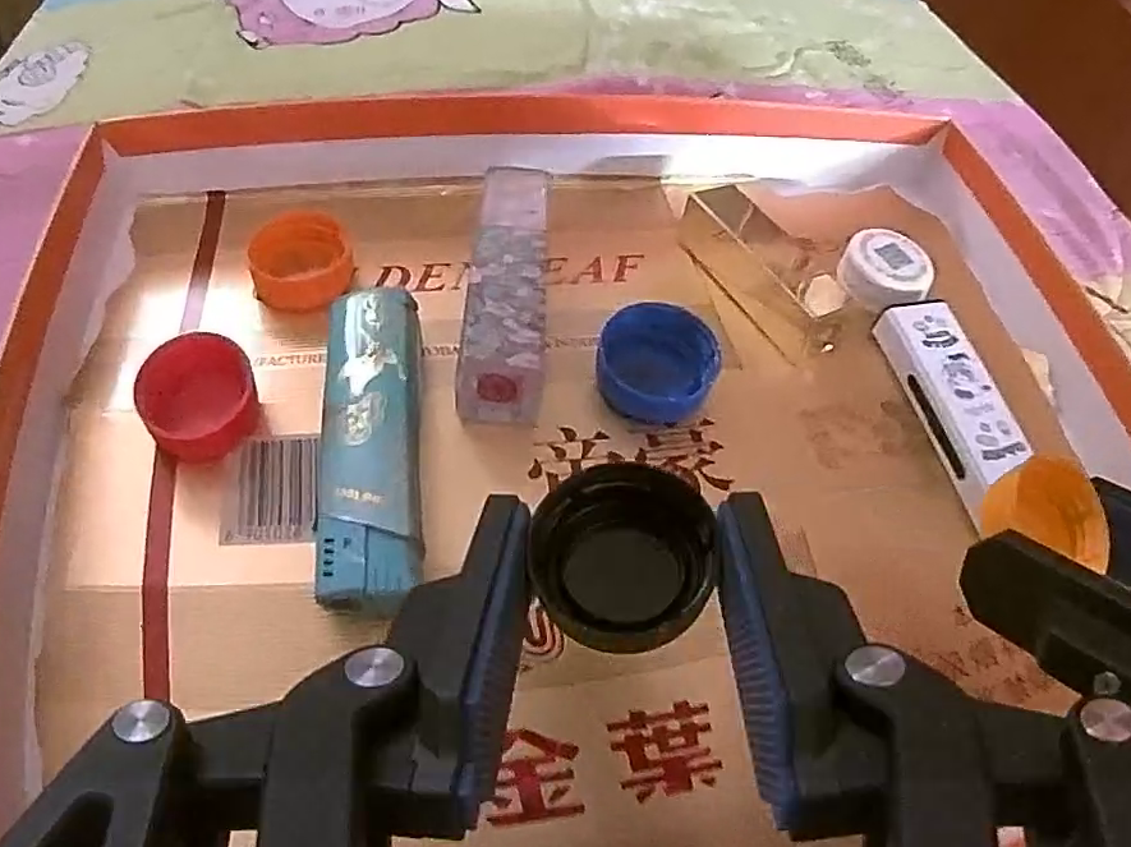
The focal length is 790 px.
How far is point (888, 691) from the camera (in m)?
0.074
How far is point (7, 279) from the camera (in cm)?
18.8
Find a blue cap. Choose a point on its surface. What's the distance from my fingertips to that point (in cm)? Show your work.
Where the fingertips would meet: at (628, 520), depth ≈ 13.1 cm
Blue cap: at (660, 358), depth ≈ 20.0 cm
Forward = object depth − fingertip depth = 20.0 − 13.1 = 6.9 cm
Right of the fingertips ≈ 0.8 cm
Down from the fingertips ≈ -2.4 cm
Straight-line distance = √(forward² + right² + down²) = √(6.9² + 0.8² + (-2.4)²) = 7.3 cm
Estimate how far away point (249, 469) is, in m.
0.164
